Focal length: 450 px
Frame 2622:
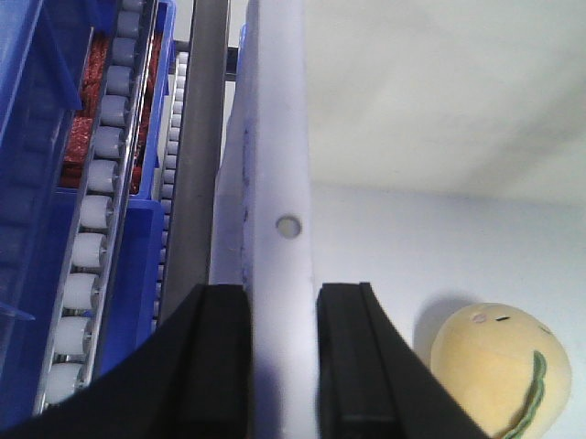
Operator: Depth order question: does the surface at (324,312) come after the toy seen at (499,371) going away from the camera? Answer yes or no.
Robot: no
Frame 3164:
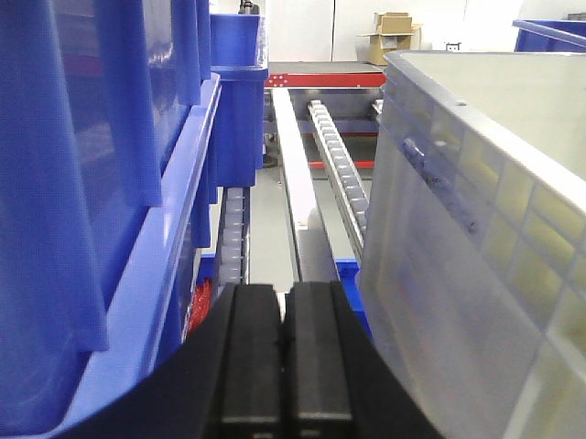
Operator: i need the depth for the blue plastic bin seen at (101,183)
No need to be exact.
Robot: 20cm
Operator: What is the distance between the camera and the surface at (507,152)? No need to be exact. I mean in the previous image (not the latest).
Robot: 32cm
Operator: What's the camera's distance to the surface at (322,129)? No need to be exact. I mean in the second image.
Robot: 98cm
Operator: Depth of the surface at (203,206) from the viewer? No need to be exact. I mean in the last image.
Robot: 51cm
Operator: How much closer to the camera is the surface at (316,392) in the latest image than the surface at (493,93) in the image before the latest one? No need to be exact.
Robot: 18cm
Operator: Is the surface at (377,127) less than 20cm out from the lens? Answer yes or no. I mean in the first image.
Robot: no
